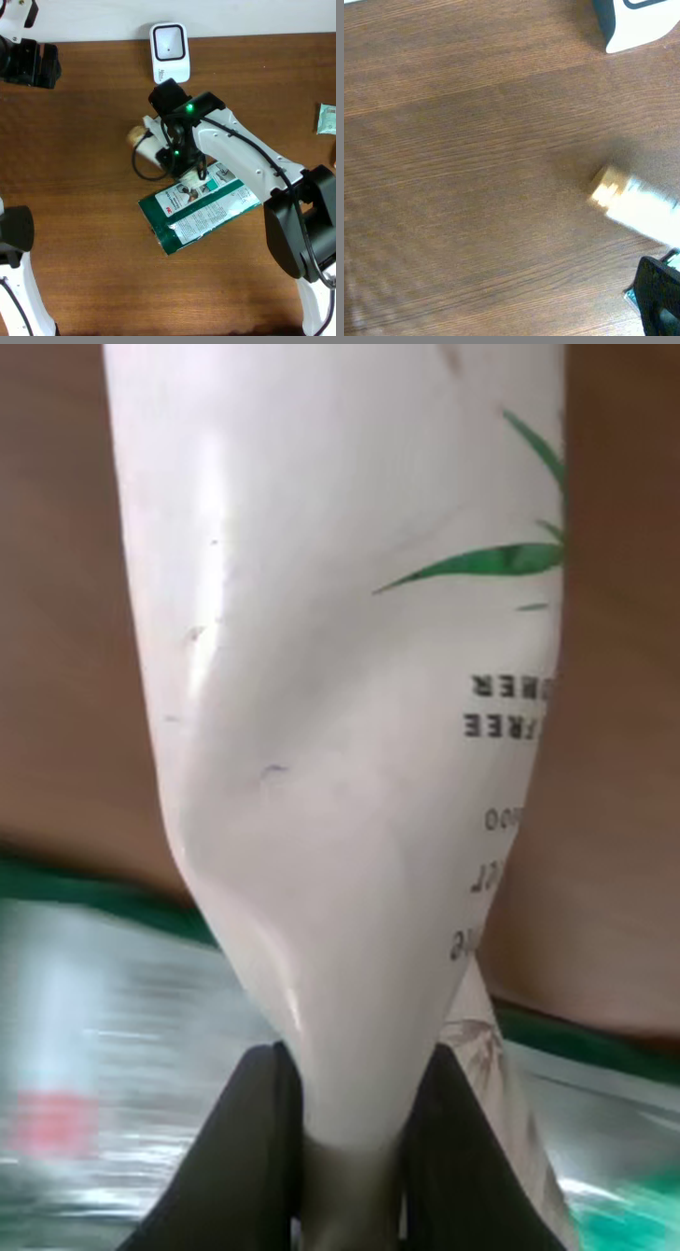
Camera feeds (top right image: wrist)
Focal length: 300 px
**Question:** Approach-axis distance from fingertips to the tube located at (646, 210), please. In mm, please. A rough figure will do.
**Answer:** 231

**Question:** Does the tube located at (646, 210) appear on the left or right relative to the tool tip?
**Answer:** right

